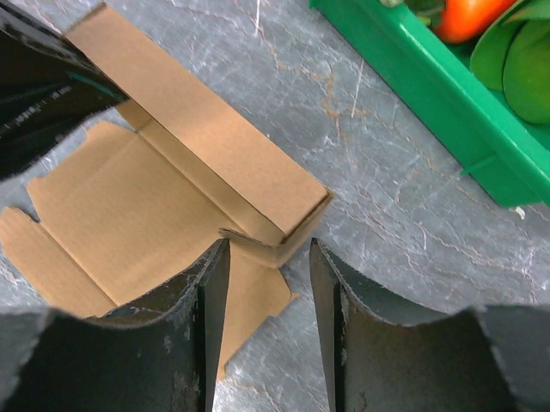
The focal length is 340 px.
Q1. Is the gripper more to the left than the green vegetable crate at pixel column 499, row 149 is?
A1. Yes.

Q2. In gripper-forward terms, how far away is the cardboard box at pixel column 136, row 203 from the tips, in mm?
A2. 54 millimeters.

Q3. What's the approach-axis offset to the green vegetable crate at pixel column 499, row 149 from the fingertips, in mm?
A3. 42 millimeters.

